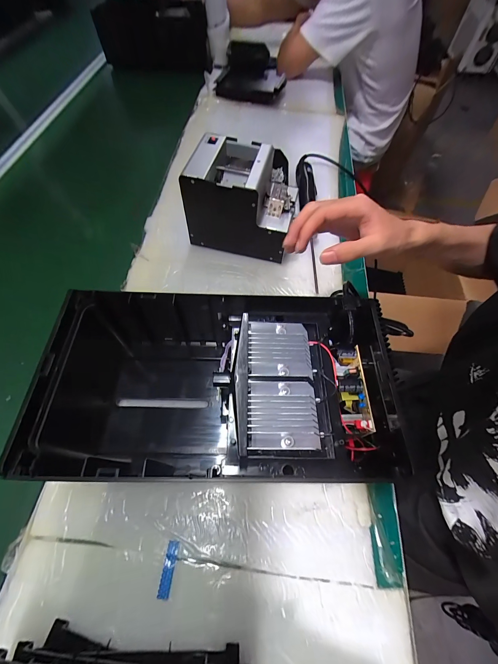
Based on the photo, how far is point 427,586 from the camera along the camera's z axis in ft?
1.126

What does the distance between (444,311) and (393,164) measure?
3.354ft

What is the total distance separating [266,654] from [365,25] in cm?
131.8

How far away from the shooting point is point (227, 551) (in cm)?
31.2

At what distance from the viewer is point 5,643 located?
0.265 metres

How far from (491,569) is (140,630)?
323 millimetres

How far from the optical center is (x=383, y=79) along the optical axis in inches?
34.41

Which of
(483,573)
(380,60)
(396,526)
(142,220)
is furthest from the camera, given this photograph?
(142,220)

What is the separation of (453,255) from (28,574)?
0.614 meters

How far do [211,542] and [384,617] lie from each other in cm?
19.4

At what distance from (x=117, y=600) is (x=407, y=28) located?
1381 mm

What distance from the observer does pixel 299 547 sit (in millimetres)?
313

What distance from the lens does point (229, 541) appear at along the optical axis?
31.6 centimetres

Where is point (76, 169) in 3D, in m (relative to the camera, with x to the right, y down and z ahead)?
(-0.680, -0.644, 1.091)

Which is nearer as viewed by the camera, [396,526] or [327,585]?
[327,585]

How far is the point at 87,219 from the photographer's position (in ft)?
4.429

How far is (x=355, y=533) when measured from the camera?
0.323m

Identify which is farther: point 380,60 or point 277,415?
point 380,60

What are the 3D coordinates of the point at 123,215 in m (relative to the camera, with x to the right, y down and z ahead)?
(-0.624, -0.580, 1.374)

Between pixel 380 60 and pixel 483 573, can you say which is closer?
pixel 483 573

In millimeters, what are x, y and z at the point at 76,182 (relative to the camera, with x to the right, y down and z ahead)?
(-722, -625, 1155)

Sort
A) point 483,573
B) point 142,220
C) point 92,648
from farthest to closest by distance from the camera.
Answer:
point 142,220 → point 92,648 → point 483,573

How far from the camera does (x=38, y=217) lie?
1235 mm
